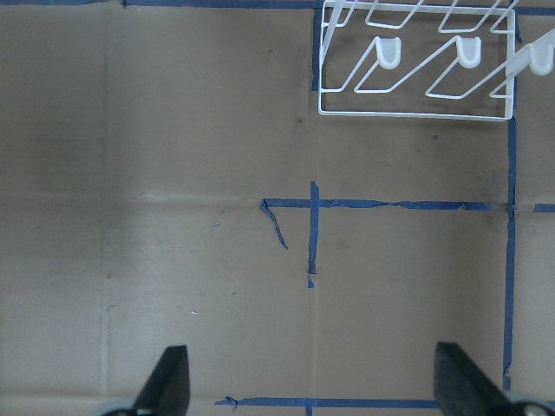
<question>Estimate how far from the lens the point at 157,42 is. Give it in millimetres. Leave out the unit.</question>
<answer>484</answer>
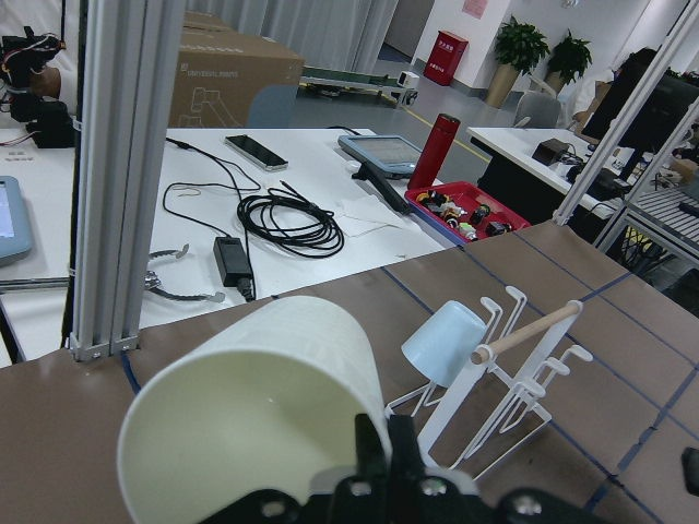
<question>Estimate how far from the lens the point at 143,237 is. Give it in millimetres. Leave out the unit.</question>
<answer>497</answer>
